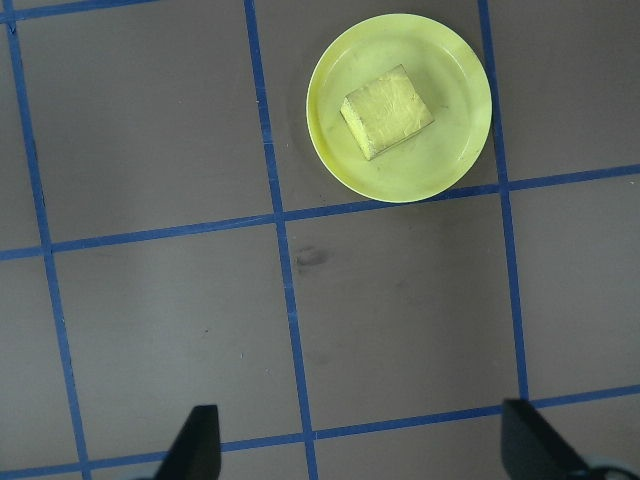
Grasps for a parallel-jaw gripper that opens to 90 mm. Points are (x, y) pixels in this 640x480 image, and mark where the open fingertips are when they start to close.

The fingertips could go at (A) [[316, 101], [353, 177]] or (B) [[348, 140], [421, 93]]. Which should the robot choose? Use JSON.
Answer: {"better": "B", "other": "misses"}

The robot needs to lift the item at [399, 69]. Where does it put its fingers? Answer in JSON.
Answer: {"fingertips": [[346, 136], [422, 93]]}

